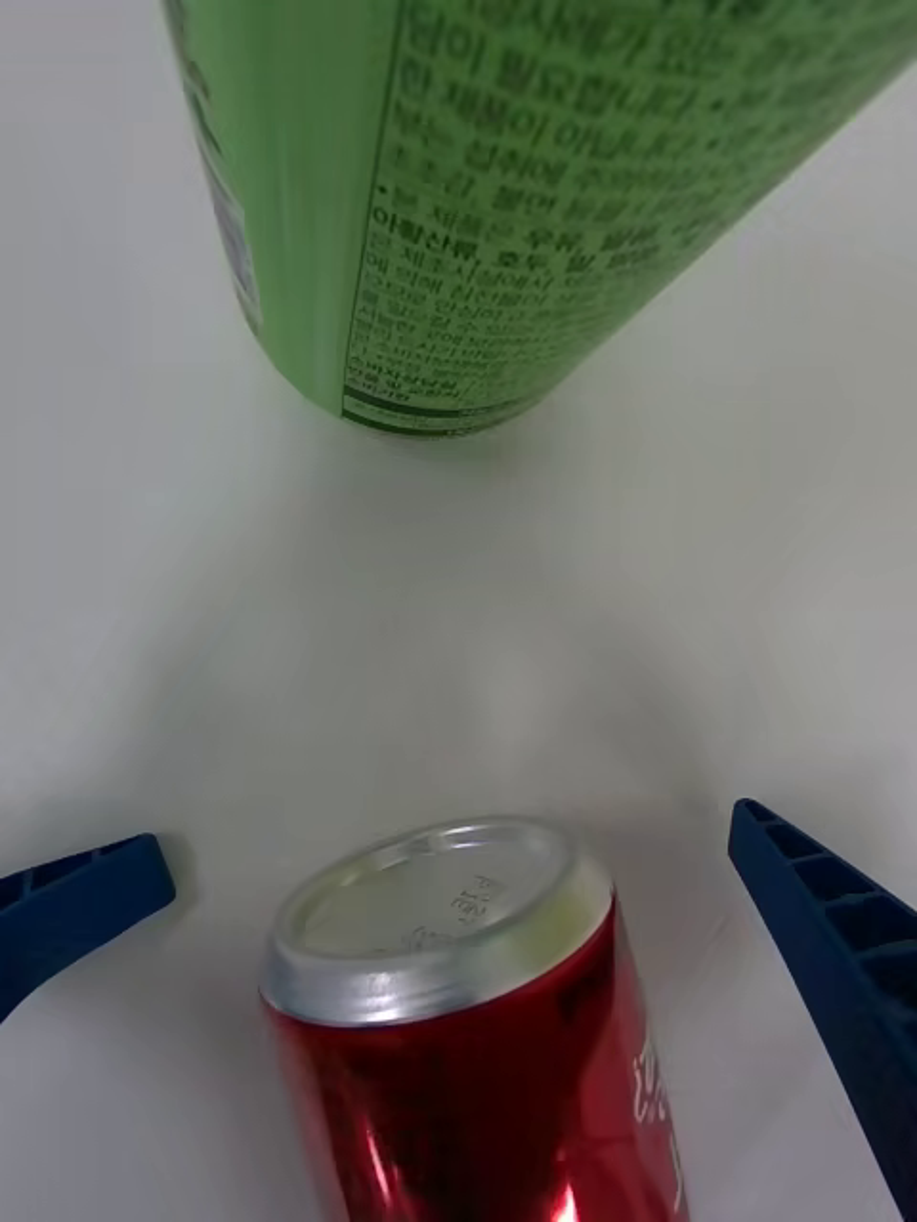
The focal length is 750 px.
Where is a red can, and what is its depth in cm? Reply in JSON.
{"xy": [461, 1049], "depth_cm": 8.4}
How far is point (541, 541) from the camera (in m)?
0.140
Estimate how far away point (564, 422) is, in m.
0.140
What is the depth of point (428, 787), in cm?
13.6
